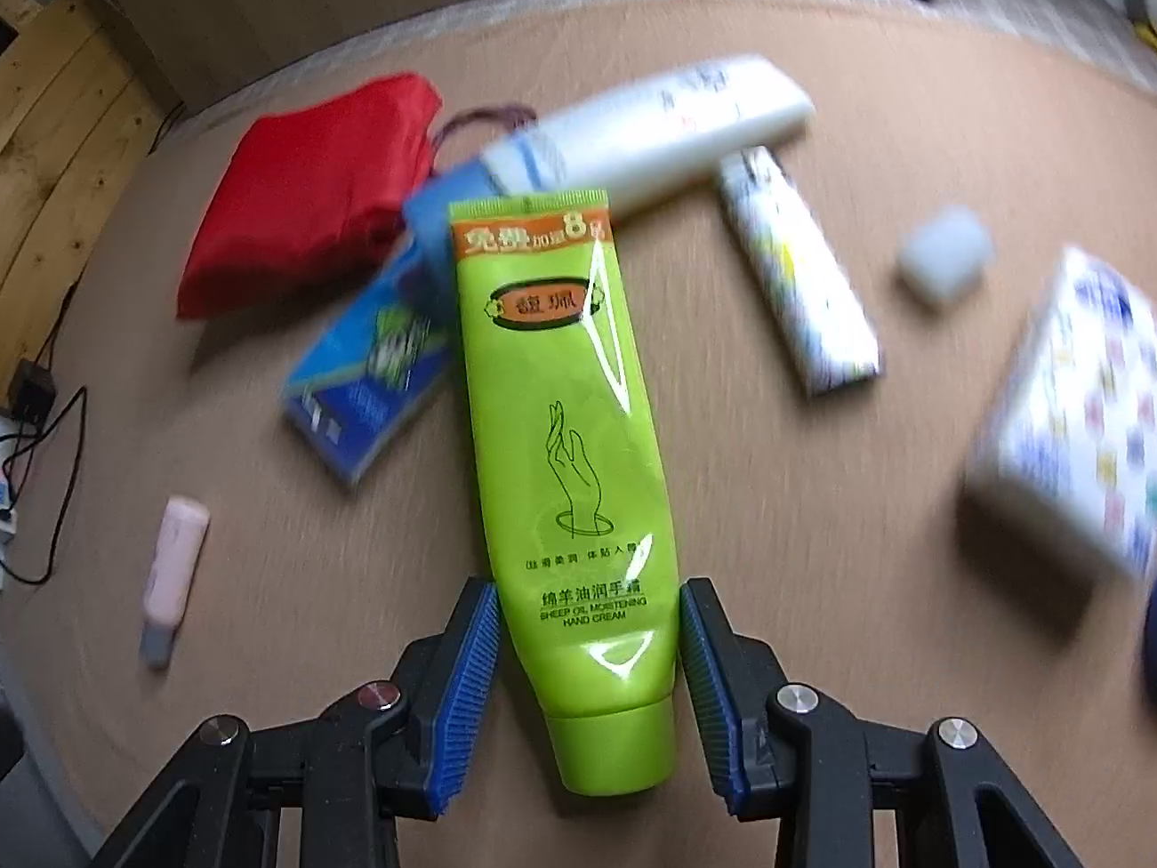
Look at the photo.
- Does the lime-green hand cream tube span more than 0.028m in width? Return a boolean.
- True
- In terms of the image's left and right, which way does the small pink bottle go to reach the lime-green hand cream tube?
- Right
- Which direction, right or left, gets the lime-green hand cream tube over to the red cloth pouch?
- Left
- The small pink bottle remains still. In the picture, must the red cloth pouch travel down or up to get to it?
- Down
